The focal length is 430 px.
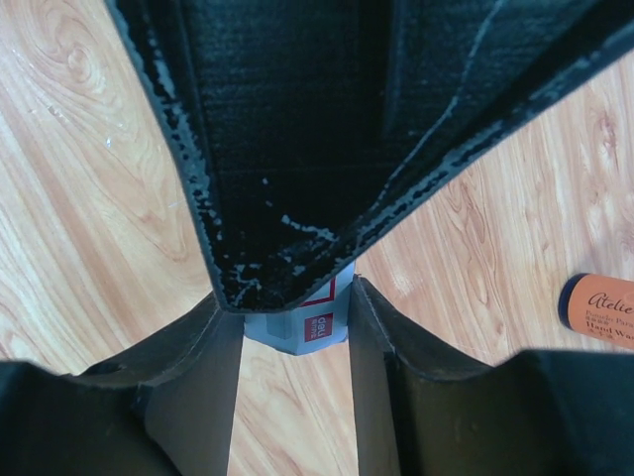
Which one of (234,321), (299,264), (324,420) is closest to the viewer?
(299,264)

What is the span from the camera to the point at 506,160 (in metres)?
0.35

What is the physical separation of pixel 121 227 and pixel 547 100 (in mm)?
216

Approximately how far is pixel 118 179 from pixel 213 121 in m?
0.19

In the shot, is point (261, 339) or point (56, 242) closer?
point (261, 339)

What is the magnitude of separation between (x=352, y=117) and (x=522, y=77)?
17mm

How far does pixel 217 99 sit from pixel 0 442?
0.120ft

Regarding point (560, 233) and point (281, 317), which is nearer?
point (281, 317)

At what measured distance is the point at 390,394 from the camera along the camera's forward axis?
0.07 meters

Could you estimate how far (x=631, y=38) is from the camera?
3.9 centimetres

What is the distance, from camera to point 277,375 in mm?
275

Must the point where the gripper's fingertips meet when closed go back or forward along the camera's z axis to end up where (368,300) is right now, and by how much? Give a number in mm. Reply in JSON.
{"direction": "back", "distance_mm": 33}

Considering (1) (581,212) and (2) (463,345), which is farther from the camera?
(1) (581,212)

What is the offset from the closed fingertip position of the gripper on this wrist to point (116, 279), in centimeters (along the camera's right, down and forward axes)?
(-9.3, 0.5, 7.2)

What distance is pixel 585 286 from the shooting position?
1.268 feet

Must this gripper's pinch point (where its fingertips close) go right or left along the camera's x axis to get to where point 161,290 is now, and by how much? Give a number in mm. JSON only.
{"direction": "left", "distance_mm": 72}

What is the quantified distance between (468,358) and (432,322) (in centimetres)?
26.3

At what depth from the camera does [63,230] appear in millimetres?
206

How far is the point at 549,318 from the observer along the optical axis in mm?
399

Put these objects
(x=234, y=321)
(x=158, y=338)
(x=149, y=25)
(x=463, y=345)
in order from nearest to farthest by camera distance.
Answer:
(x=149, y=25) → (x=158, y=338) → (x=234, y=321) → (x=463, y=345)

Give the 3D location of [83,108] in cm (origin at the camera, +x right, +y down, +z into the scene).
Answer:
(-11.6, -6.4, 20.3)

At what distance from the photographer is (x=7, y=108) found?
0.618 feet

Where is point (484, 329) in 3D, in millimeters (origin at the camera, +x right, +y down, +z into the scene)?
(139, 76, 361)

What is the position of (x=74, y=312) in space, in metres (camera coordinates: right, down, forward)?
(-0.126, 0.039, 0.213)

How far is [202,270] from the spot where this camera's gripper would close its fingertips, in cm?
10.7

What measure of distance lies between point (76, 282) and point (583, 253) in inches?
16.66

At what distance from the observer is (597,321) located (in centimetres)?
37.1
